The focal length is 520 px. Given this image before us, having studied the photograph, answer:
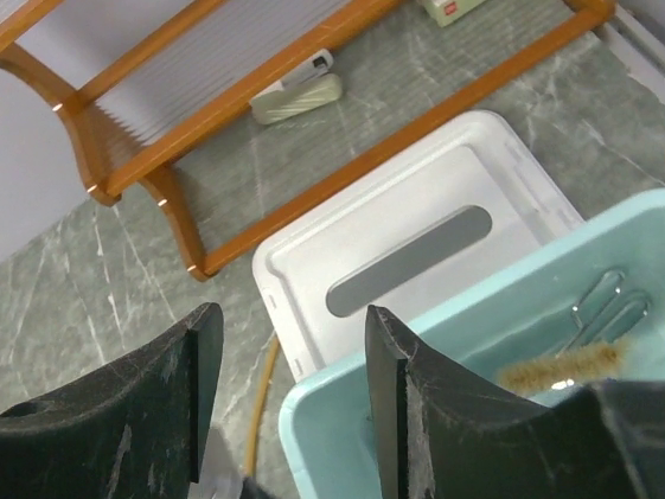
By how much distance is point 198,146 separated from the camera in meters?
0.644

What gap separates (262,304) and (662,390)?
518 mm

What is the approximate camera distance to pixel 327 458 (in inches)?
13.65

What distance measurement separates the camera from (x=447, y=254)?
1.529 feet

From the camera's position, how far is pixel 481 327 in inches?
14.20

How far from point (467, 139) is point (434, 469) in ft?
1.526

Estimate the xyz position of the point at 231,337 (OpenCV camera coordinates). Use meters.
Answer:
(-0.108, 0.093, 0.544)

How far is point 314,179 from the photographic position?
564mm

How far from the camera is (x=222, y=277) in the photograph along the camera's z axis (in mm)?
572

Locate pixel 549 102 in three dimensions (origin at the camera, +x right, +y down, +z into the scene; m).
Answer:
(0.204, -0.138, 0.491)

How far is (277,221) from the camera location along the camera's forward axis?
1.777 feet

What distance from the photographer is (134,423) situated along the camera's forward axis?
0.254ft

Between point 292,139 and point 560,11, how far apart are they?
0.302 meters

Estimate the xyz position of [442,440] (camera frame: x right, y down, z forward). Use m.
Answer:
(0.013, 0.023, 0.063)

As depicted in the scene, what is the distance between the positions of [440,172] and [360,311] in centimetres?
15.2

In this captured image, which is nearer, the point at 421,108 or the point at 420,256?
the point at 420,256

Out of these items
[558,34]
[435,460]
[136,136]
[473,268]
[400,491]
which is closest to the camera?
[435,460]

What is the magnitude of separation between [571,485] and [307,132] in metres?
0.572

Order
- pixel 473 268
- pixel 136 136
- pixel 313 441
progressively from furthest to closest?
pixel 136 136
pixel 473 268
pixel 313 441

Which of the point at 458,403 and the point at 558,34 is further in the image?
the point at 558,34

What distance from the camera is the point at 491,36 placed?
0.537m

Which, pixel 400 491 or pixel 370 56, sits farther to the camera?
pixel 370 56

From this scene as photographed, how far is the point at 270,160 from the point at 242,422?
0.290m
